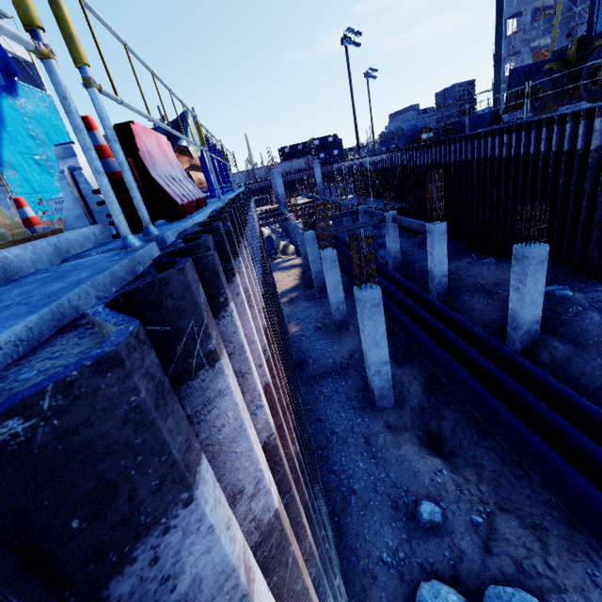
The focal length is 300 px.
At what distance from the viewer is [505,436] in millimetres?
6820

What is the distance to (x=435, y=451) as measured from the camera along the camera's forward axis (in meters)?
9.19

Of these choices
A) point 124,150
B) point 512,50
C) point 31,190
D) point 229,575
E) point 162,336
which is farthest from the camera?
point 512,50

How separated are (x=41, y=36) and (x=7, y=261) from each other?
0.96 meters

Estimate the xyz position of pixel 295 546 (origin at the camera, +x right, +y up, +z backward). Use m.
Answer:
(-0.03, -1.32, -1.63)

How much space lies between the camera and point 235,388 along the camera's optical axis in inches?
46.8

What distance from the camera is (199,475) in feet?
2.17

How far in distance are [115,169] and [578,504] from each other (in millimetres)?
8328

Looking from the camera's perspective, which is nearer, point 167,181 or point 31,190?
point 167,181

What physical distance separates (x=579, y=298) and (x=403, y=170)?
16.9 meters

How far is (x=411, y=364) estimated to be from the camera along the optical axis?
1243 cm

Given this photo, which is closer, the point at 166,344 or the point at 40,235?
the point at 166,344

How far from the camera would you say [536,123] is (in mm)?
12086

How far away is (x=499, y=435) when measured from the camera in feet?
22.9

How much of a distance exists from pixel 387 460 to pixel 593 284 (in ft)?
33.8

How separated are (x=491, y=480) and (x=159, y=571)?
31.9 feet

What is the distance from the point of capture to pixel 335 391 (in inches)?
437

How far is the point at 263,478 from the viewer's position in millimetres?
1315

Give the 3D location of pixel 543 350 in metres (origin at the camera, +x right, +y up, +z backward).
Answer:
(7.56, -1.54, -9.39)

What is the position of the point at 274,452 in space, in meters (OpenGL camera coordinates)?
(-0.17, -0.96, -1.90)

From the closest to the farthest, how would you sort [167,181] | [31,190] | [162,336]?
1. [162,336]
2. [167,181]
3. [31,190]

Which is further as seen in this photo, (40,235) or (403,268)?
(403,268)

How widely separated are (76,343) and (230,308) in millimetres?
890
